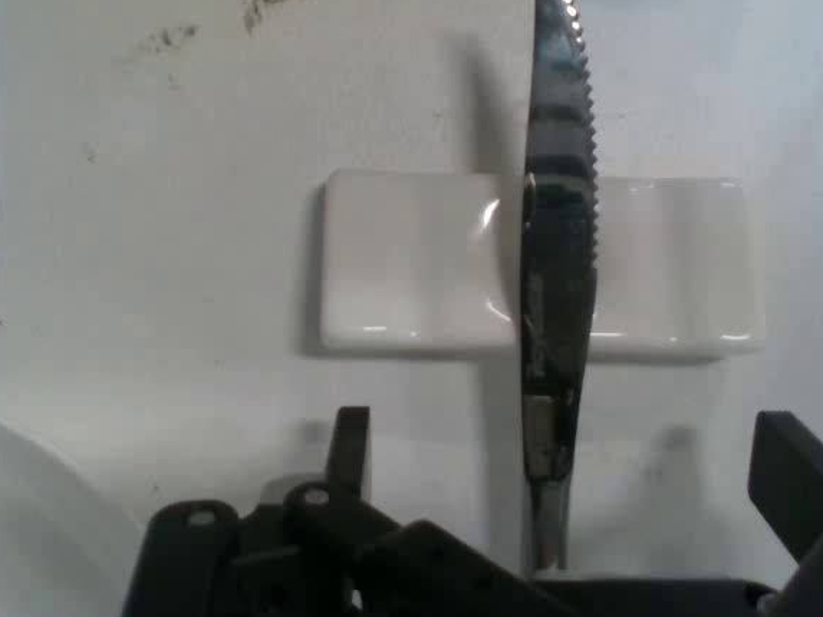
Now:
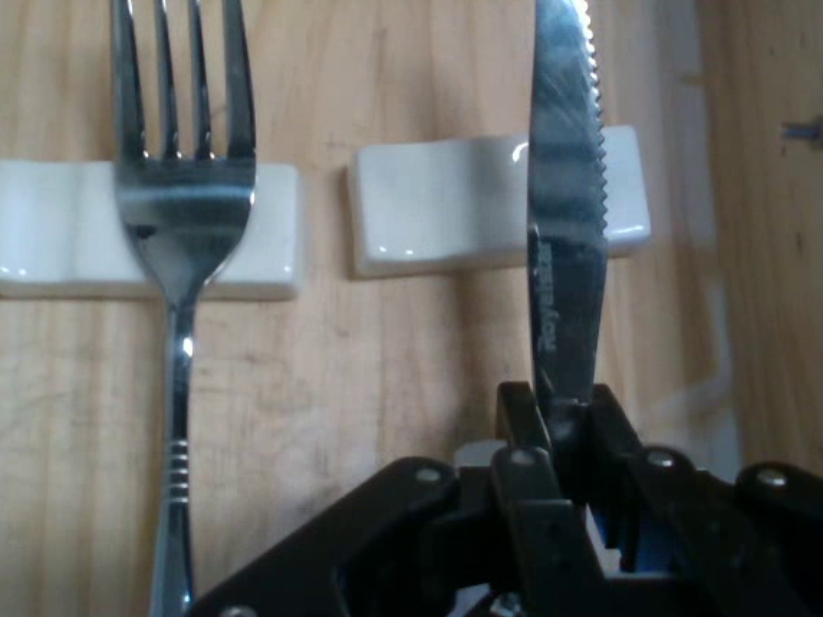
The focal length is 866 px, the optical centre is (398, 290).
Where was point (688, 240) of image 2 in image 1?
out of view
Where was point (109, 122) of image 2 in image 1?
out of view
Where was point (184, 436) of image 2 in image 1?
out of view
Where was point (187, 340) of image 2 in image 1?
out of view
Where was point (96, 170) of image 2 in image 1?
out of view
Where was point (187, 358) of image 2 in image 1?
out of view
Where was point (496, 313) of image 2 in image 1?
out of view
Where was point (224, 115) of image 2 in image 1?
out of view
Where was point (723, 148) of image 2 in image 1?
out of view
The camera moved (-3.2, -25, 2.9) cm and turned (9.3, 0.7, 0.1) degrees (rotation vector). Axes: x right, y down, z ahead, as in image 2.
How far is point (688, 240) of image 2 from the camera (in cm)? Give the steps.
Match in image 1: out of view, so can't triangulate
Depth: about 24.0 cm
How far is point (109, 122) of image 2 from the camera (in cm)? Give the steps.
Match in image 1: out of view, so can't triangulate
Depth: about 23.6 cm
